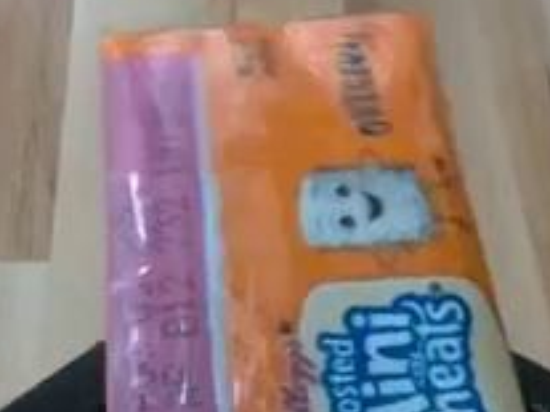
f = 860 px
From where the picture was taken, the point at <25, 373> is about 0.21 meters away.
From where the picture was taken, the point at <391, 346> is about 0.08 meters away.
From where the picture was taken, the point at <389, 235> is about 0.09 meters away.
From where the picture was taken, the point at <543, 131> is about 0.27 meters away.
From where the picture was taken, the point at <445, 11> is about 0.30 meters away.
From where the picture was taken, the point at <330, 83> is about 0.10 meters away.
